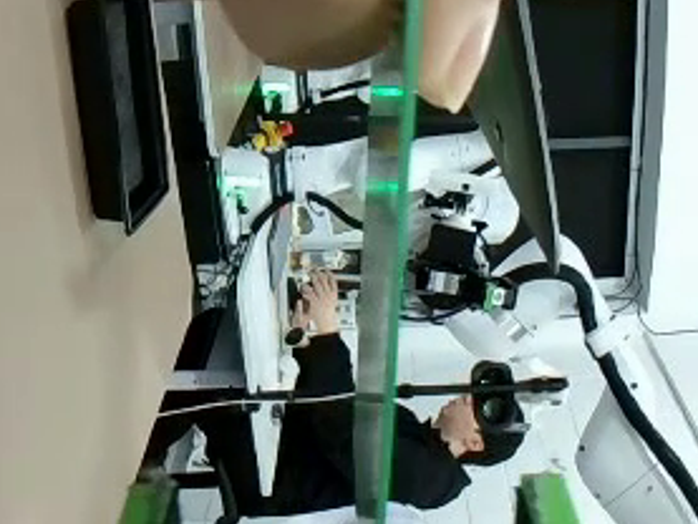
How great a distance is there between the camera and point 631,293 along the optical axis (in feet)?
16.926

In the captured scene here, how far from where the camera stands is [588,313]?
102.3 cm

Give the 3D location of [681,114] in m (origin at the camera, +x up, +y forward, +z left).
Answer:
(0.760, 4.438, -1.708)

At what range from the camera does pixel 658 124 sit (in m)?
4.543

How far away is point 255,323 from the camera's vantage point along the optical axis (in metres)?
2.155

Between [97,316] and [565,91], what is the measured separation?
4.361m

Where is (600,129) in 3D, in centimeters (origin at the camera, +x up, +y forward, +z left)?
(72.0, 479.5, -136.8)

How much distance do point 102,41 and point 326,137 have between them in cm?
151.4

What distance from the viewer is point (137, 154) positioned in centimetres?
74.2

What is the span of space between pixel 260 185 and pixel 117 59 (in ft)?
4.176

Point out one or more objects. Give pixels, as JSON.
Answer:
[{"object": "PCB", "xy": [376, 386]}]

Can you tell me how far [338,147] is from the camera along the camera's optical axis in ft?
6.432

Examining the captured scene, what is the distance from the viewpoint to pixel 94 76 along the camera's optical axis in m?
0.635

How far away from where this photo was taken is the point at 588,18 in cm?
450.1
